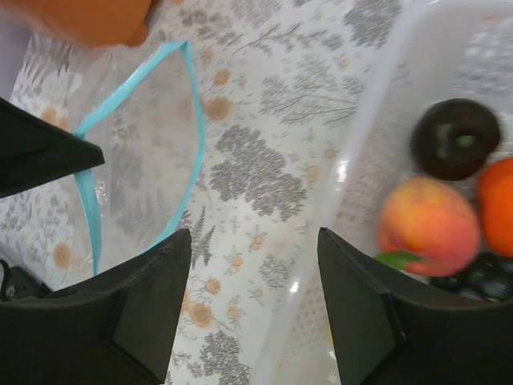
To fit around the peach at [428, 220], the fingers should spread 7.2 centimetres.
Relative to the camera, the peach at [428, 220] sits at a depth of 21.6 centimetres.
